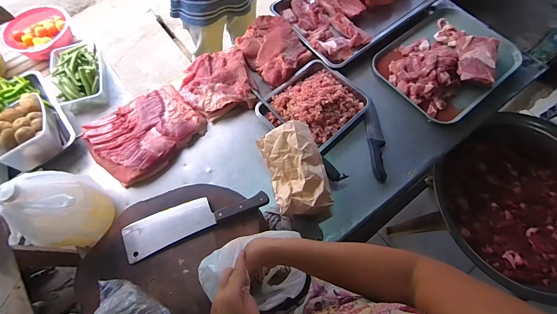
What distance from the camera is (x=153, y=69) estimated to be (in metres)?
1.984

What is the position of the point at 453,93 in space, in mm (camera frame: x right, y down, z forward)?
(569, -206, 913)

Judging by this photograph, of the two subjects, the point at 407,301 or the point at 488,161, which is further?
the point at 488,161

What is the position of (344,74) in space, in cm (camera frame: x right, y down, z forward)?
(22.2, -27.4, 93.9)

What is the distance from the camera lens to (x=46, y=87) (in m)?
0.932

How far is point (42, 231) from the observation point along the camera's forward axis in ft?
1.929

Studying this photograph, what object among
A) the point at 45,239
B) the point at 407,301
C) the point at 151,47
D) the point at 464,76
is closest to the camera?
the point at 407,301

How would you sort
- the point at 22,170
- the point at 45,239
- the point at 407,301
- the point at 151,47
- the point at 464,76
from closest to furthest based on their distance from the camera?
the point at 407,301
the point at 45,239
the point at 22,170
the point at 464,76
the point at 151,47

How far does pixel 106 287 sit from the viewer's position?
61.3 centimetres

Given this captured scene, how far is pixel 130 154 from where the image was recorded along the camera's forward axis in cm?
83.0

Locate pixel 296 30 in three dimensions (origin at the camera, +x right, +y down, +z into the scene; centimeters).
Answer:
(6.3, -45.5, 101.2)

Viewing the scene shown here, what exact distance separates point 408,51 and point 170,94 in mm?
821

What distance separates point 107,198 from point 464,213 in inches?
43.72

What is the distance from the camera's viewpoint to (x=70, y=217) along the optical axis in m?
0.623

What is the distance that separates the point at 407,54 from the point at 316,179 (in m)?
0.589

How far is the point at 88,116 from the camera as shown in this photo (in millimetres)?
969

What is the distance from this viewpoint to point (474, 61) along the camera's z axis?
89.2cm

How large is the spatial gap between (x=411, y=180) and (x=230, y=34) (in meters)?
1.109

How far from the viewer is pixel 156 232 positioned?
27.39 inches

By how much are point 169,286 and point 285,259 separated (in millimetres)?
338

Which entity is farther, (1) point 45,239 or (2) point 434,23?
(2) point 434,23

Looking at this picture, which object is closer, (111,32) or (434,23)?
(434,23)

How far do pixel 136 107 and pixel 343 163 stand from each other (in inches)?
26.77
